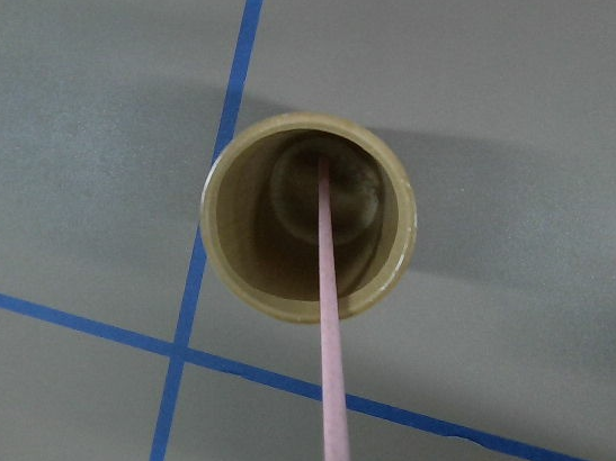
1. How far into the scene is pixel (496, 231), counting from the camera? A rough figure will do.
Pixel (496, 231) sits about 0.32 meters away.
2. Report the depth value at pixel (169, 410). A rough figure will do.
Maybe 0.35 meters.
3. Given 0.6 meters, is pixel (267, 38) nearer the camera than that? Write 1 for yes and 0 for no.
1
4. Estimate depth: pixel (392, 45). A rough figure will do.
I'd say 0.31 meters.
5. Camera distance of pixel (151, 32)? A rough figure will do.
I'd say 0.32 meters.
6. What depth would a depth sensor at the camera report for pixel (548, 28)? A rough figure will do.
Around 0.30 meters.
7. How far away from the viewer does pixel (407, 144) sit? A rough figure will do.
Pixel (407, 144) sits about 0.32 meters away.
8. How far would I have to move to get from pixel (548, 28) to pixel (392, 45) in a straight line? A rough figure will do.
Close to 0.09 meters.
